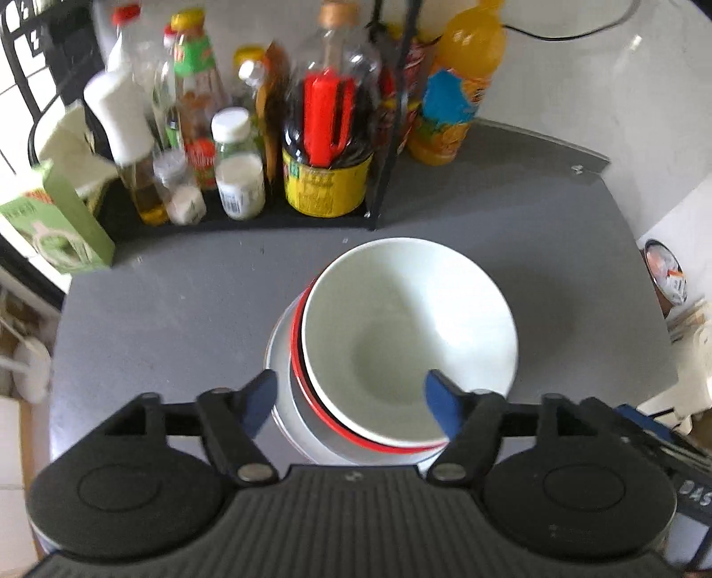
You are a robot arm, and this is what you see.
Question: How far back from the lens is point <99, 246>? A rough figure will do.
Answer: Approximately 0.32 metres

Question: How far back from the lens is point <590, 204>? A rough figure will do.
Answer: Approximately 0.53 metres

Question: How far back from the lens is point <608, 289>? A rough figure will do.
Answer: Approximately 0.44 metres

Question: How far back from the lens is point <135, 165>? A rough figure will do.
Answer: Approximately 0.29 metres

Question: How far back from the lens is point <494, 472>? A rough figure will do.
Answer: Approximately 0.06 metres

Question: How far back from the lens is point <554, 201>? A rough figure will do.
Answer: Approximately 0.51 metres

